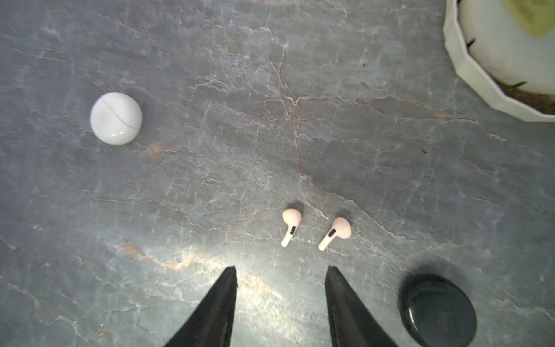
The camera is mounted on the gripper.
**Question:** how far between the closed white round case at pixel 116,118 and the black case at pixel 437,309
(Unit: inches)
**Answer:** Close to 12.3 in.

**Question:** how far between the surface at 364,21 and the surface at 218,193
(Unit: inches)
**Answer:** Close to 7.9 in.

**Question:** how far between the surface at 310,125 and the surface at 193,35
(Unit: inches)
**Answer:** Close to 6.0 in.

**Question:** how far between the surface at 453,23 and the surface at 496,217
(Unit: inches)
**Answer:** Close to 5.8 in.

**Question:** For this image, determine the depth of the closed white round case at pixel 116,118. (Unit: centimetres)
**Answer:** It's roughly 19.0 cm from the lens.

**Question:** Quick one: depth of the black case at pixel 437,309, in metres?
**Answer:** About 0.141 m.

